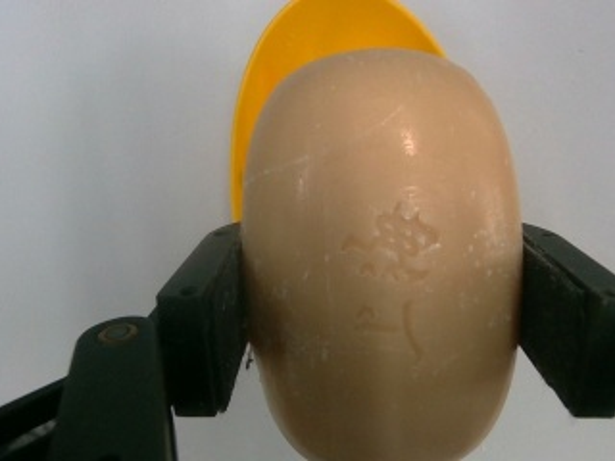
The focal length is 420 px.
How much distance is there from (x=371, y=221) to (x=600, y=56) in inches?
6.97

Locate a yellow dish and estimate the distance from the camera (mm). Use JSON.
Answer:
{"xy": [323, 39], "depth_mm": 167}

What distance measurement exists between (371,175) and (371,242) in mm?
11

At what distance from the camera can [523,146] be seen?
0.176 meters

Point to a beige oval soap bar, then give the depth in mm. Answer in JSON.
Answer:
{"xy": [379, 250], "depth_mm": 67}

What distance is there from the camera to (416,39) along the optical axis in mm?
170

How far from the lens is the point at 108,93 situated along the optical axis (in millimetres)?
181

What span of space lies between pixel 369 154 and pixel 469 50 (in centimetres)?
14.0

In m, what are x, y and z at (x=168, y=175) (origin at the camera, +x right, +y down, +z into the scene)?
(-0.058, -0.023, 0.181)

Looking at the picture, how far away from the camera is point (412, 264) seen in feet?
0.221

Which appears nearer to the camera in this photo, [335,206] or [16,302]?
[335,206]

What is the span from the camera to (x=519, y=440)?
0.586 feet

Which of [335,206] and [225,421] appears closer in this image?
[335,206]

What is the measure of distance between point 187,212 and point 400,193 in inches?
5.19

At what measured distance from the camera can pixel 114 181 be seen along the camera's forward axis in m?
0.182

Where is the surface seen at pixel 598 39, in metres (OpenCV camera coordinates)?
(0.129, -0.085, 0.173)

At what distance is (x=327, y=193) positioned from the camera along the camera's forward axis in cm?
6.9

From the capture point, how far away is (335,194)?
2.71 inches

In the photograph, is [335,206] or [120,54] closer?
[335,206]
